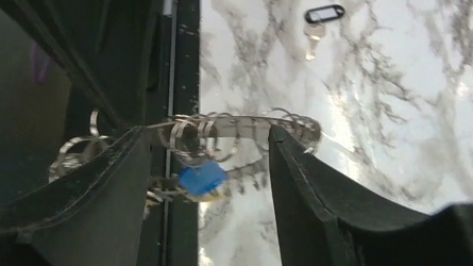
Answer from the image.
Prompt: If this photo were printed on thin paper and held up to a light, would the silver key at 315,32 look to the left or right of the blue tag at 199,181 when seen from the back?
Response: left

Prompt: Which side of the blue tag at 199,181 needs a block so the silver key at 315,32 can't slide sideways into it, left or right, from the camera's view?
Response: right

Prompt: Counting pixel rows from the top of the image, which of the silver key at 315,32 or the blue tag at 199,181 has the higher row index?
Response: the blue tag

